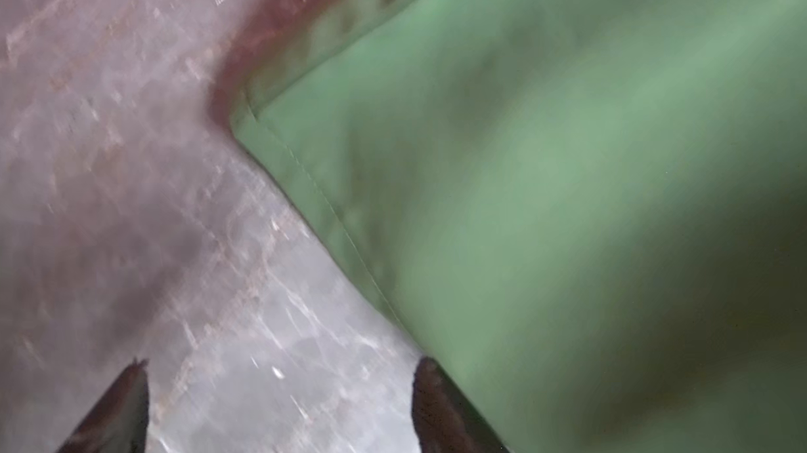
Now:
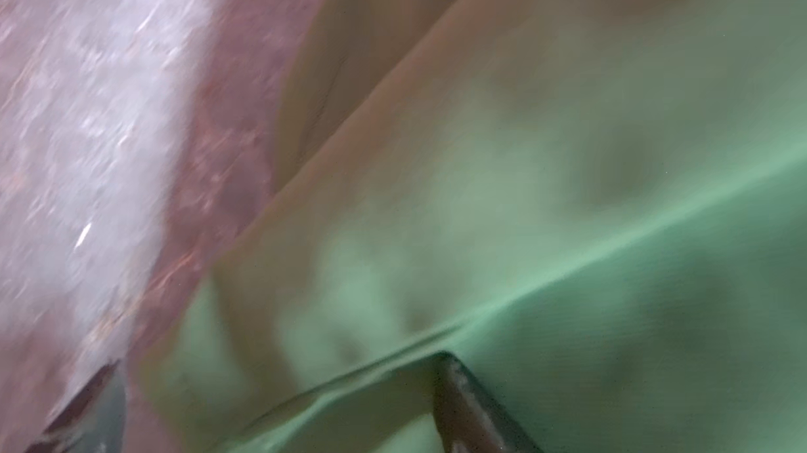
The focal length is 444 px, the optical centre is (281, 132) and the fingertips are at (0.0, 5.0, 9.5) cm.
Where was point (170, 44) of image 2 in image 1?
out of view
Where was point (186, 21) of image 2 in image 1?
out of view
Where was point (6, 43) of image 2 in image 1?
out of view
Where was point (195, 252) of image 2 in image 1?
[280, 31]
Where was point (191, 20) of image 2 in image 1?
out of view
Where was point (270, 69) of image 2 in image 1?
out of view
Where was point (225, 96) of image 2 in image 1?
out of view
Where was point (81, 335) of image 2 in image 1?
[204, 48]
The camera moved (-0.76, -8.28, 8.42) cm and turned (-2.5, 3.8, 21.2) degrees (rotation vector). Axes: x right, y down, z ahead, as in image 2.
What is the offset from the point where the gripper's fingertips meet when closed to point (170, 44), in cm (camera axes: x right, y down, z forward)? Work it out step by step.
Match in image 1: out of view, so can't triangulate
Estimated depth ≈ 14.5 cm
Right of the camera ≈ -3.6 cm
Down from the camera ≈ -2.7 cm
Offset = (right, down, depth) − fingertips = (-3.6, -2.7, 14.5) − (0.0, 5.0, 9.5) = (-3.6, -7.7, 5.0) cm
Would the fingertips close on that exact spot? no
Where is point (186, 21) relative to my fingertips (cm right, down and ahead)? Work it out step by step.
Match in image 1: out of view, so can't triangulate
Estimated depth ≈ 14.7 cm
Right of the camera ≈ -3.1 cm
Down from the camera ≈ -3.4 cm
Offset = (right, down, depth) − fingertips = (-3.1, -3.4, 14.7) − (0.0, 5.0, 9.5) = (-3.1, -8.4, 5.2) cm
Would the fingertips close on that exact spot? no
